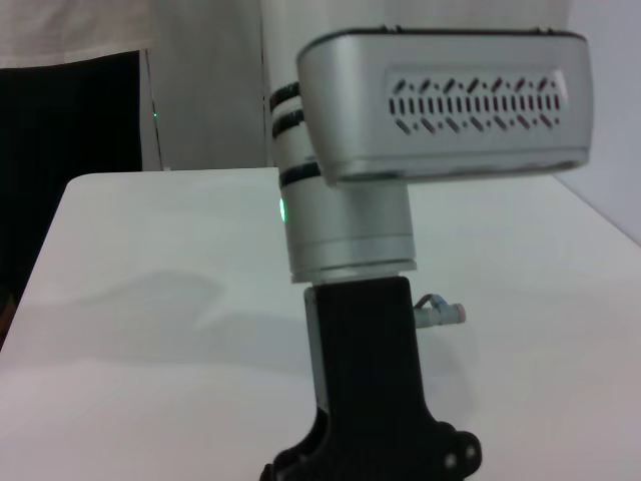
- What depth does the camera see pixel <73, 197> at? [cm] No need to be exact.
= 64
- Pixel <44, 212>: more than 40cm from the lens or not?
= Yes.
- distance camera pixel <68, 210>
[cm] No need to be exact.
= 62
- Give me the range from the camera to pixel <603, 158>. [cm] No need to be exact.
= 68
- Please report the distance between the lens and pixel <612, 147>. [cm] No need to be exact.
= 66
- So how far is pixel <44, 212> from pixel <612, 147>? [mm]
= 898
